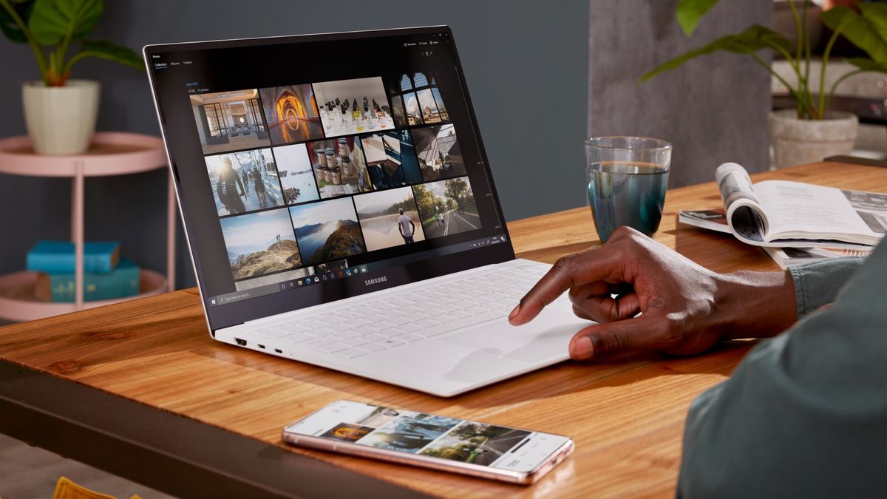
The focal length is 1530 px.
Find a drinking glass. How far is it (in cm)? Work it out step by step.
Location: (627, 182)
Endpoints: (624, 225), (630, 137)
Size in pixels = √((630 − 624)² + (225 − 137)²) = 88 px
Real size ≈ 7.8 cm
Depth = focal length × real size / size in pixels = 1530 × 7.8 / 88 = 135.6 cm
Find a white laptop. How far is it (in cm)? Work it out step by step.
Location: (350, 208)
Endpoints: (159, 44), (524, 371)
Size in pixels = √((524 − 159)² + (371 − 44)²) = 490 px
Real size ≈ 37.9 cm
Depth = focal length × real size / size in pixels = 1530 × 37.9 / 490 = 118.3 cm
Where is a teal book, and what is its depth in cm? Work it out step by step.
Location: (90, 284)
Endpoints: (34, 290), (138, 279)
Size in pixels = √((138 − 34)² + (290 − 279)²) = 105 px
Real size ≈ 16.3 cm
Depth = focal length × real size / size in pixels = 1530 × 16.3 / 105 = 237.5 cm
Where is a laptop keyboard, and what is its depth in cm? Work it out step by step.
Location: (407, 313)
Endpoints: (258, 335), (542, 273)
Size in pixels = √((542 − 258)² + (335 − 273)²) = 291 px
Real size ≈ 21.6 cm
Depth = focal length × real size / size in pixels = 1530 × 21.6 / 291 = 113.6 cm
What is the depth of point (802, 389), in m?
0.792
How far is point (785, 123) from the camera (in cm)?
313.2
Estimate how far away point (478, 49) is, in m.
2.651
